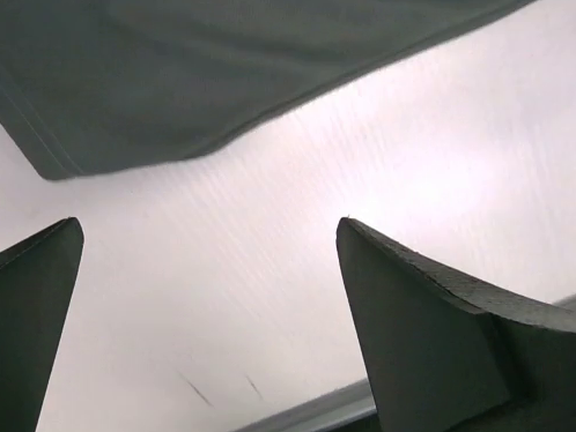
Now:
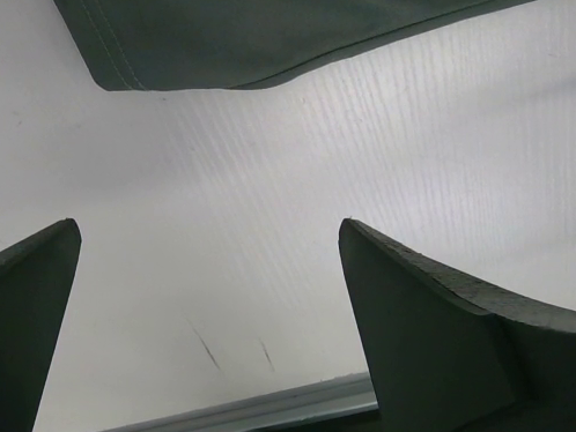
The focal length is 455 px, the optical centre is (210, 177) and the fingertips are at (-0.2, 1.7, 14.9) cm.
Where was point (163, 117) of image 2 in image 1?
[115, 194]
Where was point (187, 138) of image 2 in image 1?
[141, 208]
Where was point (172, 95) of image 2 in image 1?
[120, 175]
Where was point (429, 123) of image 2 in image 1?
[364, 161]
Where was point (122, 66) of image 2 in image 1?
[62, 157]
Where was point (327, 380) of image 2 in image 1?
[315, 398]
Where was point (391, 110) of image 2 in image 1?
[326, 156]
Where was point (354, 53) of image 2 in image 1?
[281, 113]
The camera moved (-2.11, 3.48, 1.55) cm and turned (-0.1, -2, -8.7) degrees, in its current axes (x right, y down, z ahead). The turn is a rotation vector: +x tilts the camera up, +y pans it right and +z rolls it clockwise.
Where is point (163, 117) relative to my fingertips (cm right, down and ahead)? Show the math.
Match in image 1: (115, 194)
Lens distortion: small
Without the rotation = (115, 194) rotated by (0.1, 2, 8.7) degrees = (130, 180)
Parallax in y = 180 − 117 = 63 px
Pixels from centre = 180 − 177 = 3 px
Depth = (focal length × move down − pixels from centre × move ahead) ÷ parallax = (455 × 3.48 − 3 × 1.55) ÷ 63 = (1583.4 − 4.65) ÷ 63 = 1578.75 ÷ 63 = 25.1 cm
Right of the camera = (x − centre x) × depth ÷ focal length = (163 − 210) × 25.1 ÷ 455 = -2.6 cm
Down from the camera = (y − centre y) × depth ÷ focal length = (117 − 177) × 25.1 ÷ 455 = -3.3 cm
From the fingertips = (right, down, depth) − fingertips = (-2.6, -3.3, 25.1) − (-0.2, 1.7, 14.9) = (-2.4, -5.0, 10.2) cm
Between the fingers? no
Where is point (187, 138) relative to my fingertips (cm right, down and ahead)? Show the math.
Match in image 1: (141, 208)
Lens distortion: small
Without the rotation = (141, 208) rotated by (0.1, 2, 8.7) degrees = (153, 198)
Parallax in y = 198 − 138 = 60 px
Pixels from centre = 198 − 177 = 21 px
Depth = (focal length × move down − pixels from centre × move ahead) ÷ parallax = (455 × 3.48 − 21 × 1.55) ÷ 60 = (1583.4 − 32.55) ÷ 60 = 1550.85 ÷ 60 = 25.8 cm
Right of the camera = (x − centre x) × depth ÷ focal length = (187 − 210) × 25.8 ÷ 455 = -1.3 cm
Down from the camera = (y − centre y) × depth ÷ focal length = (138 − 177) × 25.8 ÷ 455 = -2.2 cm
From the fingertips = (right, down, depth) − fingertips = (-1.3, -2.2, 25.8) − (-0.2, 1.7, 14.9) = (-1.1, -3.9, 10.9) cm
Between the fingers? no
